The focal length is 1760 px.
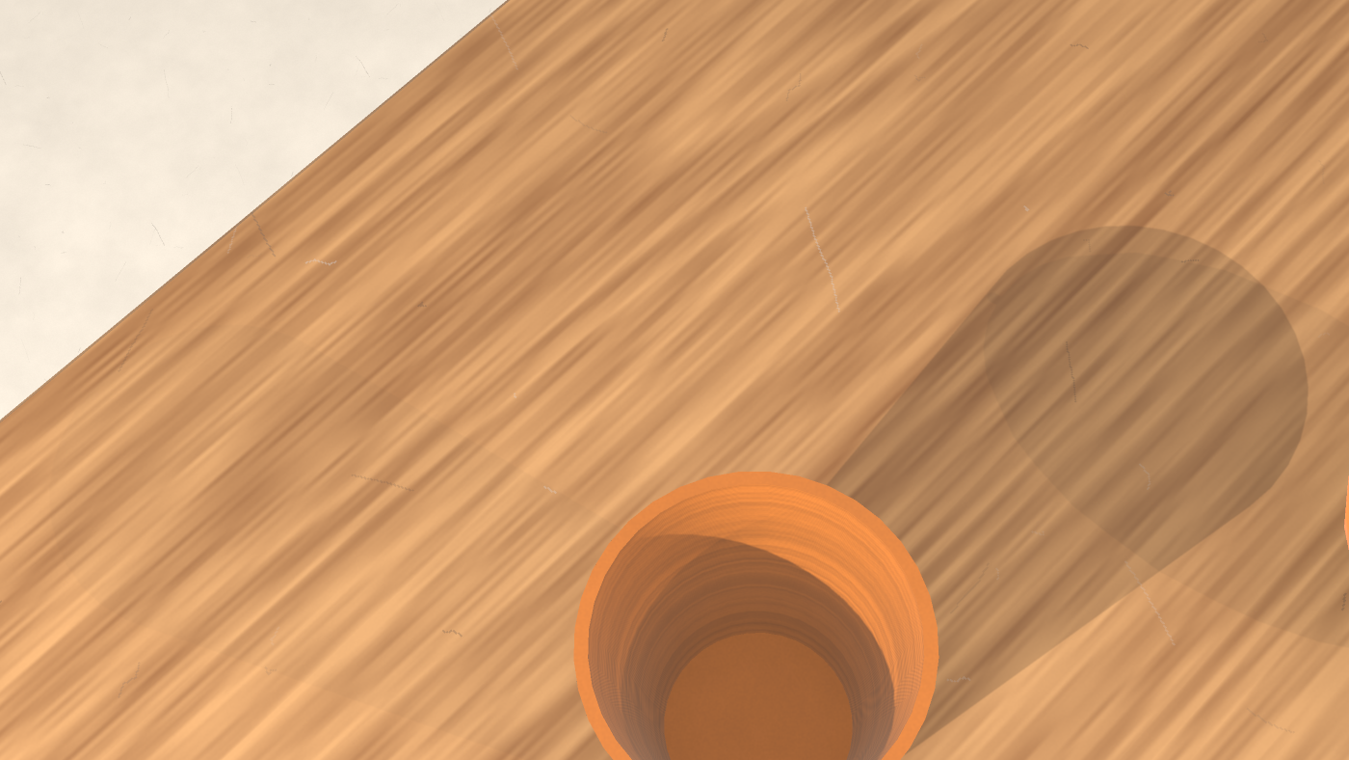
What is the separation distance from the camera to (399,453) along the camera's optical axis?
1.585 ft

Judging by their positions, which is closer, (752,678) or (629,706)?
(629,706)

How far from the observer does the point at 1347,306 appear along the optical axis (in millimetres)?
486

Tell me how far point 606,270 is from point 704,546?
12.2 cm

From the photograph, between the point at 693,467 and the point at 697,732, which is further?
the point at 693,467

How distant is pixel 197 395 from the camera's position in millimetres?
493

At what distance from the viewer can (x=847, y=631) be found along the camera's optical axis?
42.5 centimetres

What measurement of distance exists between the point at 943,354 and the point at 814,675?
0.098m

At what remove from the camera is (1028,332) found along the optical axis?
0.487m

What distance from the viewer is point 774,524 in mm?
399

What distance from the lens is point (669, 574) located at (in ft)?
1.335

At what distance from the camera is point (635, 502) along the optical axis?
0.474m

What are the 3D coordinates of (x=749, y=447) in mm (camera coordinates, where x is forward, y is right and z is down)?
(479, 20, 18)

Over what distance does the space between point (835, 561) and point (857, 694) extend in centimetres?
5.0

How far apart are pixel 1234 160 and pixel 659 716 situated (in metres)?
0.229

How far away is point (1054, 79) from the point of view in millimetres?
518

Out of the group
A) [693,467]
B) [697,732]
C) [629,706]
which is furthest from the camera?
[693,467]

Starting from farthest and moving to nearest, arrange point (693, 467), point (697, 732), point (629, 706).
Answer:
point (693, 467), point (697, 732), point (629, 706)

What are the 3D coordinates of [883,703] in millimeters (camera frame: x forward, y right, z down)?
(406, 48, 74)

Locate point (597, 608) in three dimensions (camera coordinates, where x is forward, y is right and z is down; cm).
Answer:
(37.8, -1.6, 4.9)

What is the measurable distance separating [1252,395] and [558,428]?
0.189 meters

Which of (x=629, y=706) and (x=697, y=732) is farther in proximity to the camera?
(x=697, y=732)

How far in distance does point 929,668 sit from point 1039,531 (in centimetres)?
11.0
